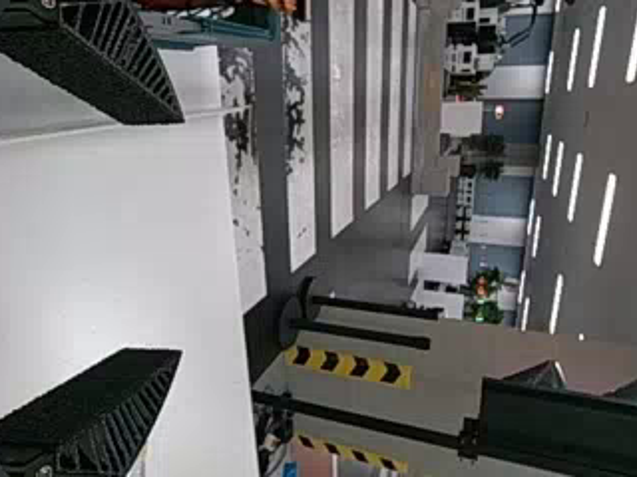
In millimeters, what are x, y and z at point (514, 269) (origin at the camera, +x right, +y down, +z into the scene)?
(6721, 1058, 14486)

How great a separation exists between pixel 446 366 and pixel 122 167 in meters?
2.476

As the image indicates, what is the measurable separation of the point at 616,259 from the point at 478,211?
32.459 feet

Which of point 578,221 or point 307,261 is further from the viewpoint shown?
point 578,221

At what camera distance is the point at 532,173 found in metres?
13.864

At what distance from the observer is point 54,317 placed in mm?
409

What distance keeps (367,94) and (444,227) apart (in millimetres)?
9544

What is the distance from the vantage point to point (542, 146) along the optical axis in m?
12.745

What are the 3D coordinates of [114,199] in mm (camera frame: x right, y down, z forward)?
(-212, -41, 458)

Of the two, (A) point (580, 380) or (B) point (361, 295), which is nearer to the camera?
(A) point (580, 380)

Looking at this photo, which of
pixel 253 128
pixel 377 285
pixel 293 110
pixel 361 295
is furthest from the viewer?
pixel 377 285

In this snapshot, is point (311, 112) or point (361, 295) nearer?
point (311, 112)

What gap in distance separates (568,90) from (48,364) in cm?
1129.1

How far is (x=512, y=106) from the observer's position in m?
13.655

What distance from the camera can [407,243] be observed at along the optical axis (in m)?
6.755

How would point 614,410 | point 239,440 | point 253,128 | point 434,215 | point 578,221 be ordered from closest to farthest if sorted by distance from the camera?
point 239,440 → point 614,410 → point 253,128 → point 578,221 → point 434,215

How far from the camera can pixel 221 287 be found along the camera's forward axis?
65.7cm

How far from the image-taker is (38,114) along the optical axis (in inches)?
14.60

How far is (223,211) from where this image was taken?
2.105 feet

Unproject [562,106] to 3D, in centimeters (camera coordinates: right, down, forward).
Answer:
(581.6, -316.3, 997.6)

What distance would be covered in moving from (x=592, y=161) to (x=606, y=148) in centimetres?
80.7

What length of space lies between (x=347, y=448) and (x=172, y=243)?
2602 mm

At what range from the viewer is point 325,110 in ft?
9.828
